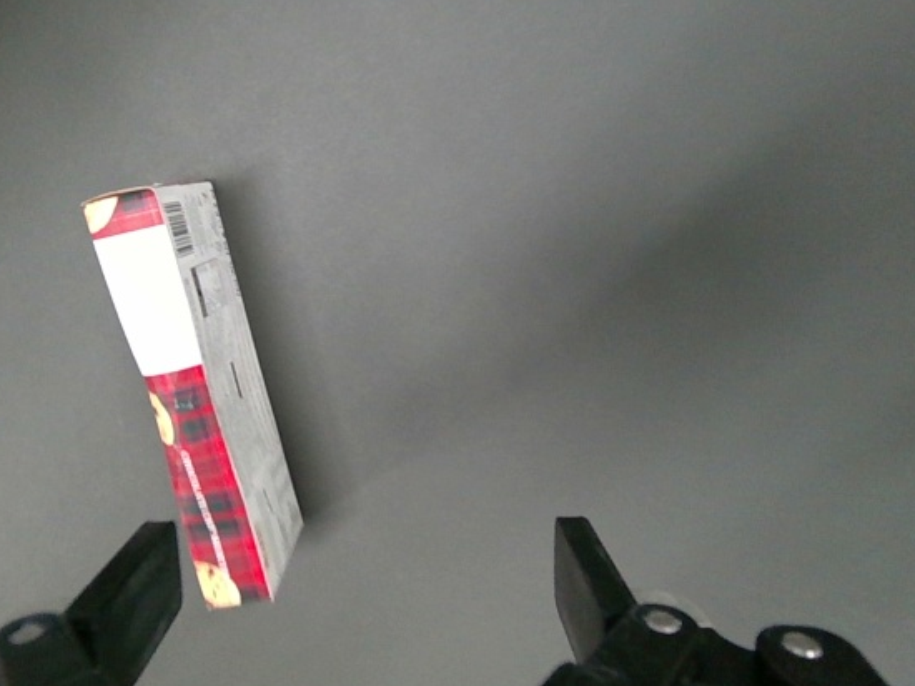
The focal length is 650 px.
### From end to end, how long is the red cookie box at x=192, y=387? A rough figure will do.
24 centimeters

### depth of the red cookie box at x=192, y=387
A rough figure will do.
34 centimeters

